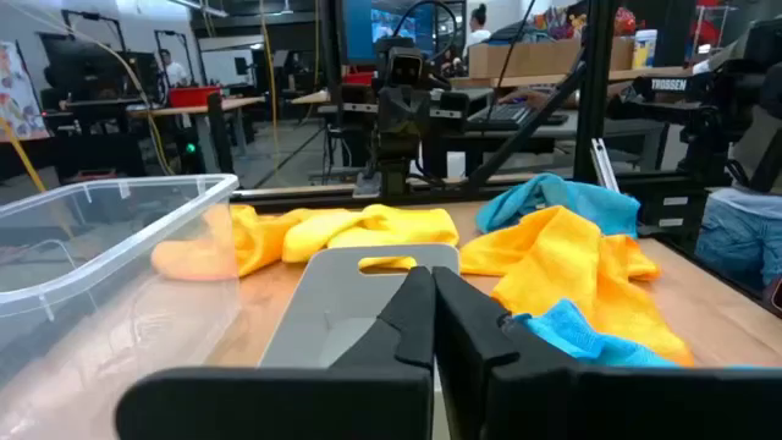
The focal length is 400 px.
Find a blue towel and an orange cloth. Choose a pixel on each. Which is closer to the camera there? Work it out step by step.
Blue towel: pixel (599, 203), depth: about 56.6 cm
Orange cloth: pixel (557, 262), depth: about 41.6 cm
Comparison: 41.6 < 56.6
Answer: orange cloth
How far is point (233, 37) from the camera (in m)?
5.26
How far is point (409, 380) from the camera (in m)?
0.04
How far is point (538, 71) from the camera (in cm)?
230.7
